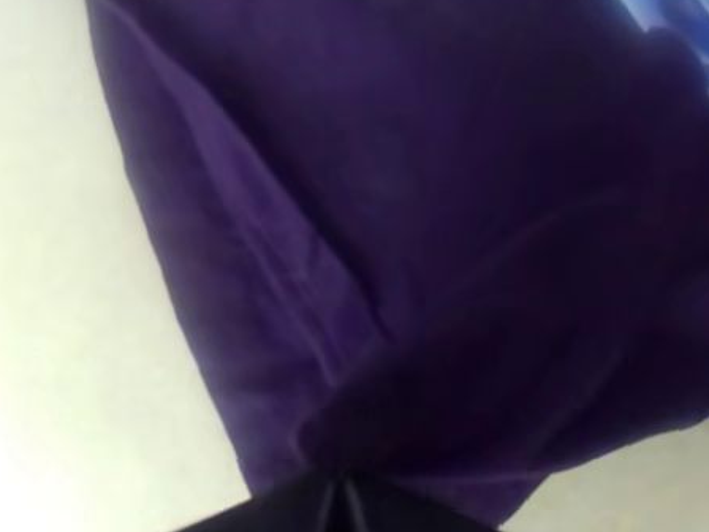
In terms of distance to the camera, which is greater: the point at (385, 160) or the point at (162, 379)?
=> the point at (385, 160)
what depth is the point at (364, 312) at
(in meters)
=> 0.181 m
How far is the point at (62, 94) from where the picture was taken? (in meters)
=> 0.208 m
